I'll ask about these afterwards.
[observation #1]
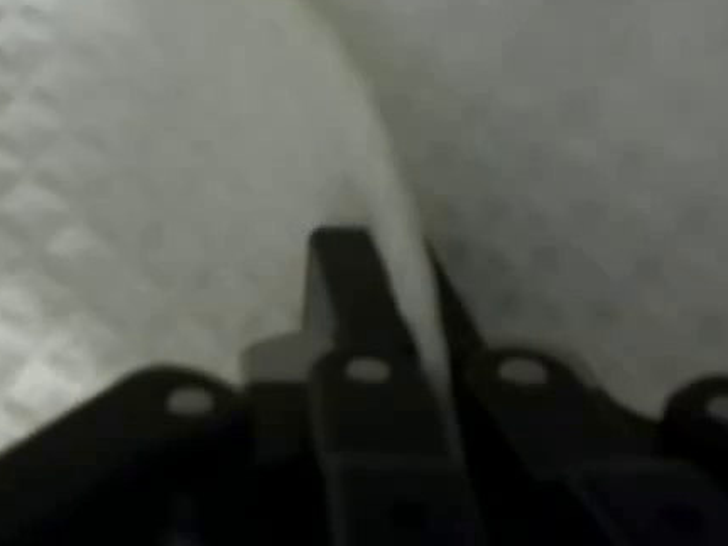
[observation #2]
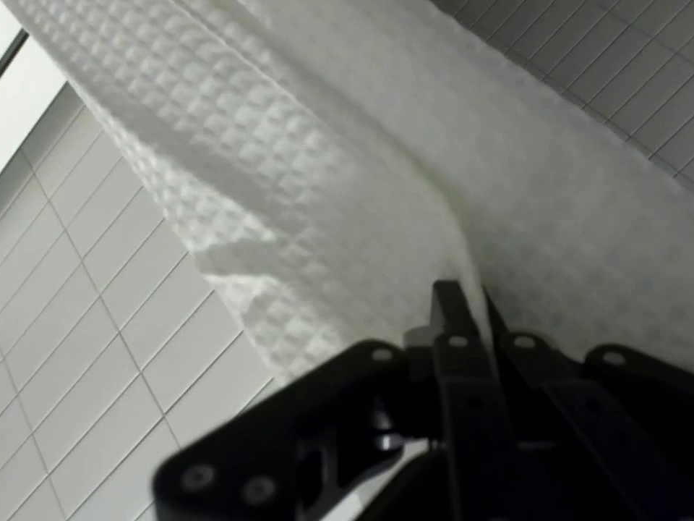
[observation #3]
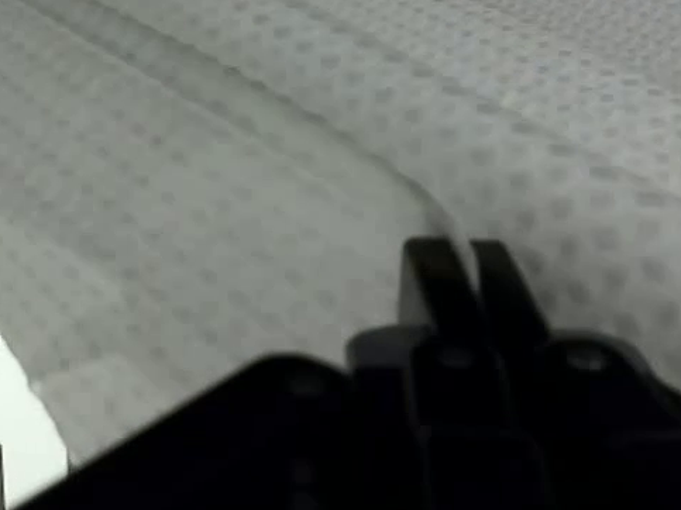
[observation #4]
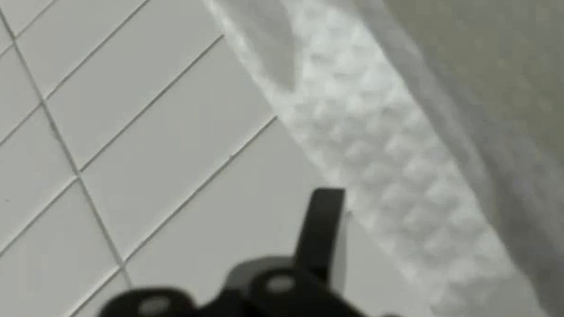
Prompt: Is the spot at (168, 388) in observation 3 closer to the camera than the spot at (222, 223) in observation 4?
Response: yes

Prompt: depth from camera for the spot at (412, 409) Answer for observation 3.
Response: ~11.9cm

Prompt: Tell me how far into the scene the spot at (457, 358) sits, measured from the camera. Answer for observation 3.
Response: ~12.7cm

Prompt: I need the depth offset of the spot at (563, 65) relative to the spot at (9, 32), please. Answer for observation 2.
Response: ~70.0cm

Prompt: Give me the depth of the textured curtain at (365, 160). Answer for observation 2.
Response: ~20.0cm

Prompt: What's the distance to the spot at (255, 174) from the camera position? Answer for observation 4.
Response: ~37.4cm

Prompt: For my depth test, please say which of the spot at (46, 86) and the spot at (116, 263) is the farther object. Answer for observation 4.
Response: the spot at (46, 86)

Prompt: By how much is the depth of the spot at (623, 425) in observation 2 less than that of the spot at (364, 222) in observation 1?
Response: 8.8cm

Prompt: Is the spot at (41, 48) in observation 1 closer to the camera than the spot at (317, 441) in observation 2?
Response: no

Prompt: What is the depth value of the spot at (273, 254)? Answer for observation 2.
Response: ~19.6cm

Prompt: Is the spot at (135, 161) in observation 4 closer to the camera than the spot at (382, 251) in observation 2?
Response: no

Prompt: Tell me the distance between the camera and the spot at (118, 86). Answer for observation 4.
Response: ~46.2cm

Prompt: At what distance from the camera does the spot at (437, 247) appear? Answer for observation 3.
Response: ~16.4cm

